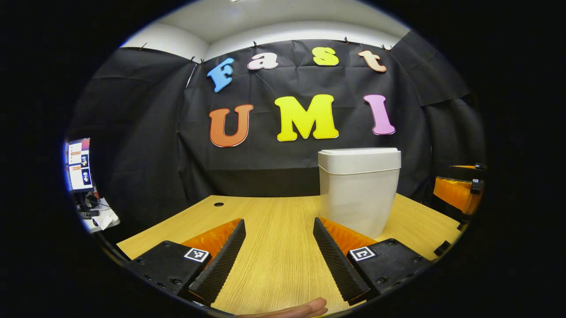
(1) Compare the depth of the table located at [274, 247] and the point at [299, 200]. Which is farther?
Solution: point at [299, 200]
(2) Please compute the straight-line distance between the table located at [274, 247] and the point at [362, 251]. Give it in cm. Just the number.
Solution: 31.5
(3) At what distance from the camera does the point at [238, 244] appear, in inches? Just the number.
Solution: 4.3
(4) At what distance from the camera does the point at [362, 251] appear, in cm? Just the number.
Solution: 6.4
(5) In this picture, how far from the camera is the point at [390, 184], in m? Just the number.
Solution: 0.248
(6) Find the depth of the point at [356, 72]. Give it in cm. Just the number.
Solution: 63.2
